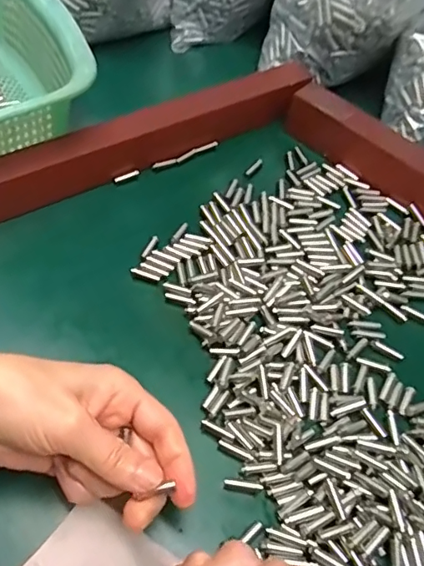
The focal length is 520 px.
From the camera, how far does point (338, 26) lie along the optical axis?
1.485 feet

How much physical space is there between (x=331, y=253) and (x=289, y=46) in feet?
0.692

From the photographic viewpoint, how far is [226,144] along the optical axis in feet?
1.487

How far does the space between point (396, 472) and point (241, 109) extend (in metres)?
0.295

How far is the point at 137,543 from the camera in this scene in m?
0.259

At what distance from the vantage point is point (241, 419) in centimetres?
30.4

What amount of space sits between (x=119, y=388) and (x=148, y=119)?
0.747 feet

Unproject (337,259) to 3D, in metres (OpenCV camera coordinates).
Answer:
(0.087, -0.016, 0.389)

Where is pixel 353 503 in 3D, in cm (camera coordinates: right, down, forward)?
(7.4, 11.9, 28.8)

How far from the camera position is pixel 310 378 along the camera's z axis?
329mm

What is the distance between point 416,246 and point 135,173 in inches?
8.63

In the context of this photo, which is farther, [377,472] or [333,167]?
[333,167]

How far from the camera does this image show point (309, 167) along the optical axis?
44.4 centimetres

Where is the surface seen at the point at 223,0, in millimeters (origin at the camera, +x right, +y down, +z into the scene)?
(6, -266, 504)

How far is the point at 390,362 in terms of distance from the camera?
1.138ft

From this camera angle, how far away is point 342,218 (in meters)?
0.415

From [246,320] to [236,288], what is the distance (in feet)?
0.080

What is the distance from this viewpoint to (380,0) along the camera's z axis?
448mm

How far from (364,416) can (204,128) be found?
9.94 inches
